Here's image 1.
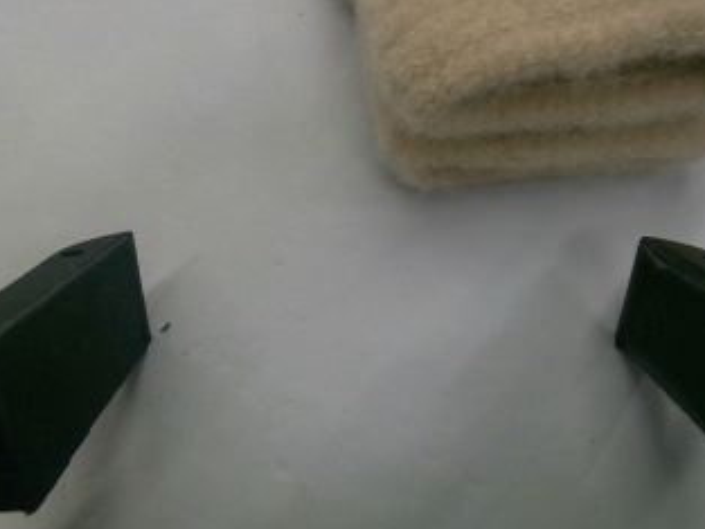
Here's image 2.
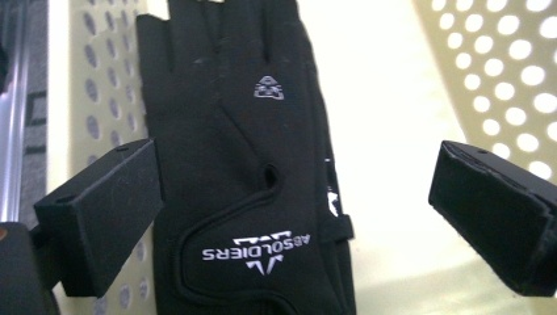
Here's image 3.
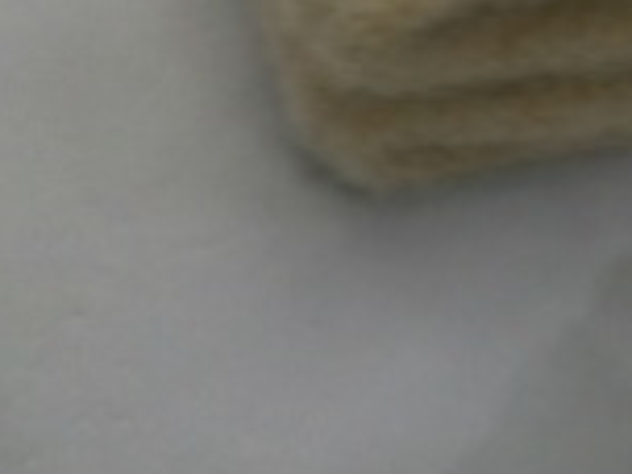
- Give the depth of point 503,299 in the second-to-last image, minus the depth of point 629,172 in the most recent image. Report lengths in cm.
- 4.0 centimetres.
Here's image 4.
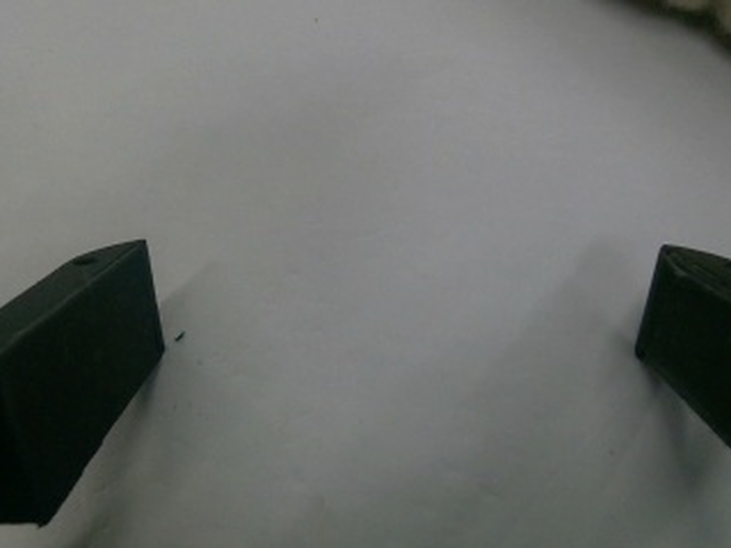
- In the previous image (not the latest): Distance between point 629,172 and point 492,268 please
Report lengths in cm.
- 2.4 centimetres.
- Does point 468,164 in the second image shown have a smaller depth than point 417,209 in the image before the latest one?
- Yes.
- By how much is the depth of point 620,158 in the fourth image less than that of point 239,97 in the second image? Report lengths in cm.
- 2.6 centimetres.
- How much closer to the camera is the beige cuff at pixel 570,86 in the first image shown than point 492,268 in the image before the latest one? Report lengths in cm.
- 2.8 centimetres.
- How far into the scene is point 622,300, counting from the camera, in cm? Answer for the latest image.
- 10.3 centimetres.
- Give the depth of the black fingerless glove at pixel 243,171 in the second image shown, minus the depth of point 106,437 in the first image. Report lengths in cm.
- 4.6 centimetres.
